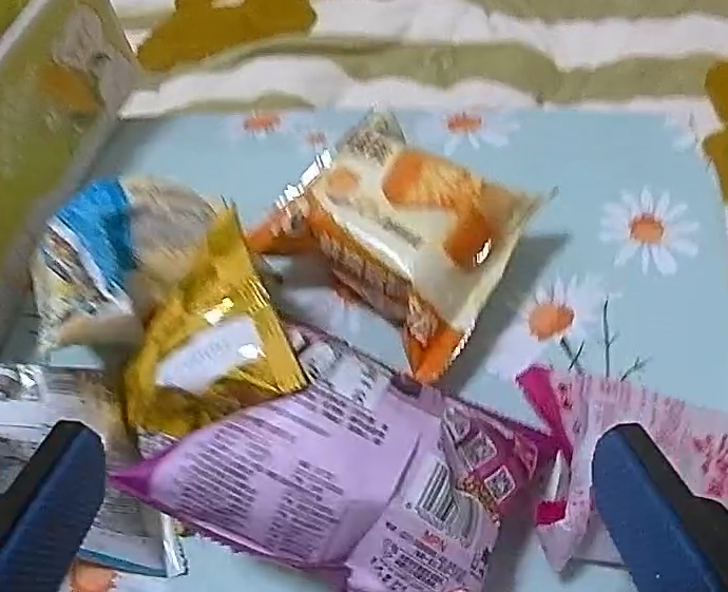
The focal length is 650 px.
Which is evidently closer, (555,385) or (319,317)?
(555,385)

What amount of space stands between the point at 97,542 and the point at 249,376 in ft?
0.36

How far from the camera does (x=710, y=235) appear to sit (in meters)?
0.29

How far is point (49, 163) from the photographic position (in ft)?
1.14

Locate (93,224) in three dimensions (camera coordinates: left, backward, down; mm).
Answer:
(115, -259, -30)

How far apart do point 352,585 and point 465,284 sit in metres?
0.13

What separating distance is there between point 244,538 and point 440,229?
0.466 feet

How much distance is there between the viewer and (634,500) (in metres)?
0.10

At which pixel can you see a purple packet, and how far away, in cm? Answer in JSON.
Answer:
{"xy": [343, 485], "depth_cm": 17.7}

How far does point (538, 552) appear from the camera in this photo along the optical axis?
23.3cm

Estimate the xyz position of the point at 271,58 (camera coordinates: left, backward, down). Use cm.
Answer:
(10.3, -69.1, -26.6)

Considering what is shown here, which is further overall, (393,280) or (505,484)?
(393,280)

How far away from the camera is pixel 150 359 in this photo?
231 millimetres

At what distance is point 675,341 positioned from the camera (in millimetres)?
266

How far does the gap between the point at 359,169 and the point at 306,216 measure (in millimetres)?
31

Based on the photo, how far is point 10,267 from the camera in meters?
0.33

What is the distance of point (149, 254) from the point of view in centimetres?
26.1

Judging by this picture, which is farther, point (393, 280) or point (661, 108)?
point (661, 108)
